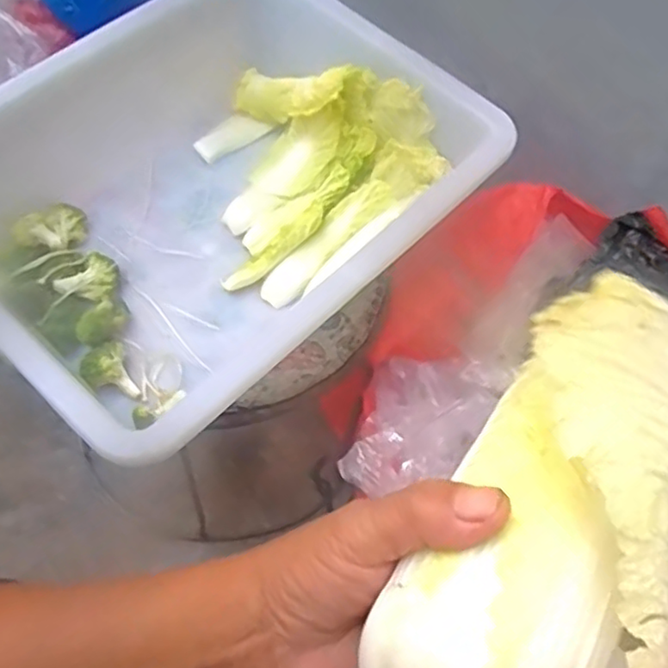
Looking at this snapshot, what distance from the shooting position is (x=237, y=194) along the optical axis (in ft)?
2.01

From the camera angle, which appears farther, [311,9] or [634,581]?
[311,9]

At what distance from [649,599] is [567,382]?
2.44 inches

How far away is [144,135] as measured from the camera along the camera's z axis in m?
0.61

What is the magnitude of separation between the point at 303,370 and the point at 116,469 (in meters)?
0.38

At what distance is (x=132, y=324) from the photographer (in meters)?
0.54

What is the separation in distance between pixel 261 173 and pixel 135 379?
23.8 cm

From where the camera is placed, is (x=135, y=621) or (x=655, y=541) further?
(x=135, y=621)

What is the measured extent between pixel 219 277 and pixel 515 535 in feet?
1.30

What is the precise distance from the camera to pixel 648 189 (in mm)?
584

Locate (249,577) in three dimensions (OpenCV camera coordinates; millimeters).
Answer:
(-34, 97, 255)

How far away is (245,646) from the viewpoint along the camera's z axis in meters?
0.25

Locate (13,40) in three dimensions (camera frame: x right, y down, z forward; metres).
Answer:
(-0.503, -0.459, 1.010)

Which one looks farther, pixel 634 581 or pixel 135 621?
pixel 135 621

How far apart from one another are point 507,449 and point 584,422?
0.05m

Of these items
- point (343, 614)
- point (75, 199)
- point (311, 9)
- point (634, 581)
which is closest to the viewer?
point (634, 581)

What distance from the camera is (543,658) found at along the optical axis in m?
0.20

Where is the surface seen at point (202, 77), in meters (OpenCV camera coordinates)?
(-0.126, -0.243, 0.627)

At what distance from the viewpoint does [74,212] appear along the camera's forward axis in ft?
1.83

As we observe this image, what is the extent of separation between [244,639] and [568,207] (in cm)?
51.1

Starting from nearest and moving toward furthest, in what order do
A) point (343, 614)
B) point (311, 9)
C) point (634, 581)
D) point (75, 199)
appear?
1. point (634, 581)
2. point (343, 614)
3. point (75, 199)
4. point (311, 9)

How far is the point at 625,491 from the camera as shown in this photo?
183 millimetres

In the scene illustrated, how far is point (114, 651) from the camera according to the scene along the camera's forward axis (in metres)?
0.24
